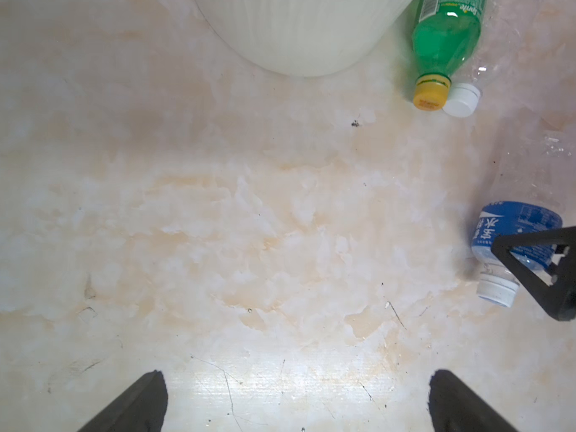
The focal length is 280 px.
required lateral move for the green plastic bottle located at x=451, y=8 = right
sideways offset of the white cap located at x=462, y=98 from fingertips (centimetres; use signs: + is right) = 17.0
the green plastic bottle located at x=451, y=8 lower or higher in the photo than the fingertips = higher
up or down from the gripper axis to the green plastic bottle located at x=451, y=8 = up
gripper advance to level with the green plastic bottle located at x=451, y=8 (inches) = 9.6
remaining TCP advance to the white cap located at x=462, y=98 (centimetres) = 24.1
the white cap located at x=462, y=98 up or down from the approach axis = up
